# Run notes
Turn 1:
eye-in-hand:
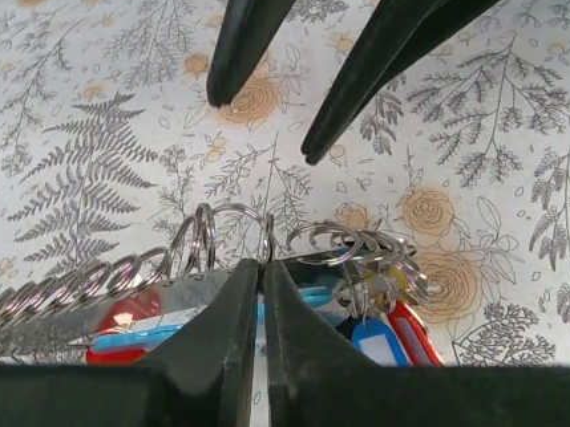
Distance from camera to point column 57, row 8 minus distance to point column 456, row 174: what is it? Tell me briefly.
Point column 57, row 8 sits 15.4 cm further back.
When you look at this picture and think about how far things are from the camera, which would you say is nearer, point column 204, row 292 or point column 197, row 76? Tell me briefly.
I'd say point column 204, row 292.
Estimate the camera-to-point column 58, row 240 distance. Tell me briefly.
Close to 31.1 cm.
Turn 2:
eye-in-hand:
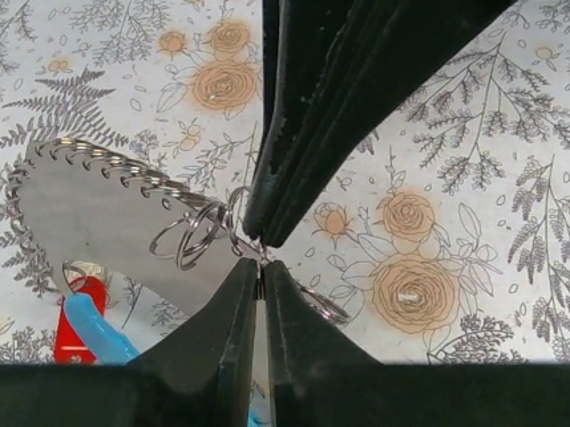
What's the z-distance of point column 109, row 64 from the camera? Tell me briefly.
About 34.2 cm from the camera.
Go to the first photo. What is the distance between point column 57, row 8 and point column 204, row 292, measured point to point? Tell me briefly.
38.2 cm or so.
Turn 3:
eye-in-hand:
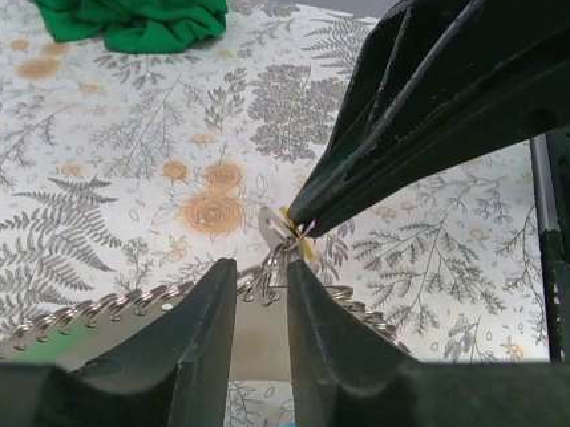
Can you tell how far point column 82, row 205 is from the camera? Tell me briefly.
Approximately 37.3 cm.
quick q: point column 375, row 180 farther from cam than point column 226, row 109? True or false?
False.
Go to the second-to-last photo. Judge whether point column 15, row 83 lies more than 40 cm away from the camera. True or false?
False.
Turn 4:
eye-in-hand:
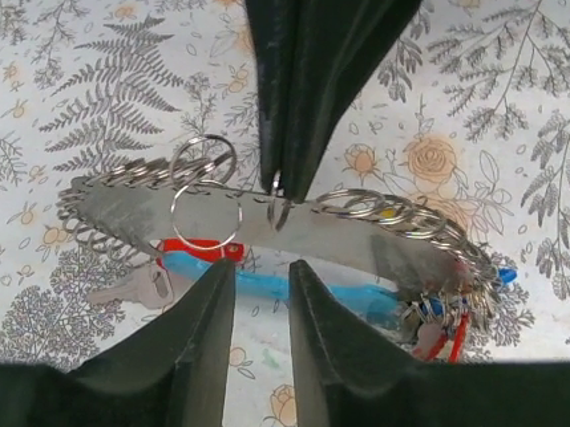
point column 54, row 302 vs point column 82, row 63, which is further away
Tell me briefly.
The more distant is point column 82, row 63.
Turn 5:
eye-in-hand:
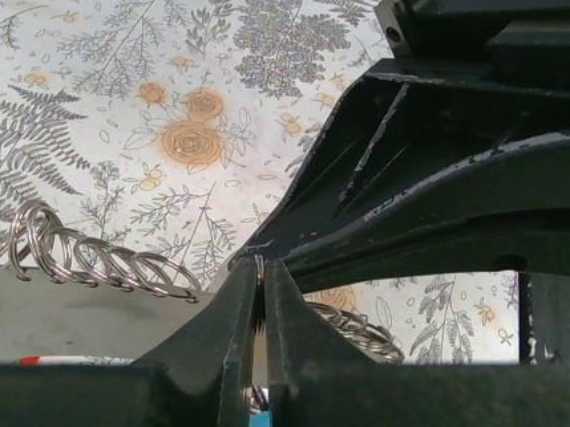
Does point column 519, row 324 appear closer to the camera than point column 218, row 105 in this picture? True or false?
True.
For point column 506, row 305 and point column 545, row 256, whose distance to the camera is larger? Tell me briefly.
Point column 506, row 305 is farther.
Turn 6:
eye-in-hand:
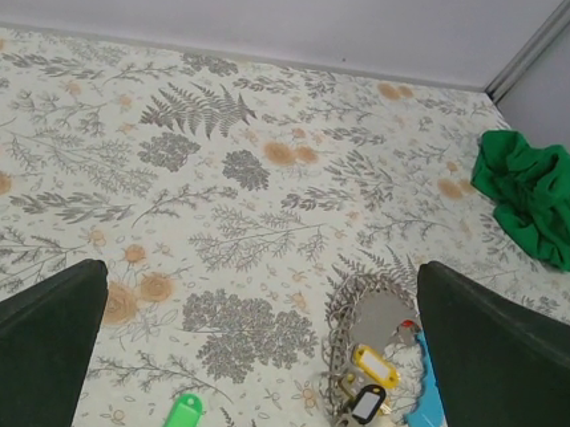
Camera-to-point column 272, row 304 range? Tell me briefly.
Somewhere near 49.9 cm.
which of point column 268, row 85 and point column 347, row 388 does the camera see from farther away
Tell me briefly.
It would be point column 268, row 85.
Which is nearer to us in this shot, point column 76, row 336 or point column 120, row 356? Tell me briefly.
Point column 76, row 336 is nearer.
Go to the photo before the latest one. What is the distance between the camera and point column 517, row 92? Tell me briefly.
12.2 cm or so.
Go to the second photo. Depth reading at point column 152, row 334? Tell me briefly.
Close to 25.3 cm.
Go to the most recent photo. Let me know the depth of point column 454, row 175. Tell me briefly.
It's 75.9 cm away.
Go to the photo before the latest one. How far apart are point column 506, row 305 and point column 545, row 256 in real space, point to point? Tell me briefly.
21.1 cm or so.
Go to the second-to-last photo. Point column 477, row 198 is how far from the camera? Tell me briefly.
That's 12.4 cm.
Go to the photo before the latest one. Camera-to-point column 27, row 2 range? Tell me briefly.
Point column 27, row 2 sits about 40.4 cm away.
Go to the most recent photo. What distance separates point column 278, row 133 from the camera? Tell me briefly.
Looks like 66.0 cm.
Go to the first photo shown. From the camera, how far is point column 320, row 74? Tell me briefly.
Roughly 33.9 cm.
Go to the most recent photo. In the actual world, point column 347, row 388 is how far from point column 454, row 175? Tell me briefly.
40.5 cm
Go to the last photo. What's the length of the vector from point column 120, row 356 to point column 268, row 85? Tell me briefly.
I get 43.5 cm.
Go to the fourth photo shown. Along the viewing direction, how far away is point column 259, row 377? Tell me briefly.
25.8 cm from the camera.
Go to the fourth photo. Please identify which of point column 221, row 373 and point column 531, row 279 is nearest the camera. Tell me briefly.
Going with point column 221, row 373.
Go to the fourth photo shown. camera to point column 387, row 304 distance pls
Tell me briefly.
It's roughly 25.4 cm from the lens.
